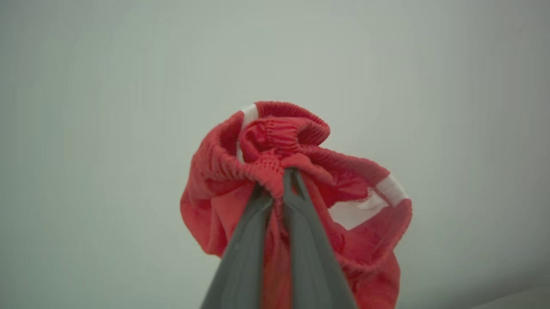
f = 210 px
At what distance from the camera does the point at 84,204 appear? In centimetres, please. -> 41.2
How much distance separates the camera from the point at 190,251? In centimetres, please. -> 43.5
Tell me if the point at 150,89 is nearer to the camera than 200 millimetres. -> No
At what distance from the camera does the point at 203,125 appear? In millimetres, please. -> 405
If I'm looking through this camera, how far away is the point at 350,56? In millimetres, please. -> 401
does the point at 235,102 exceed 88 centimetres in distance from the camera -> No
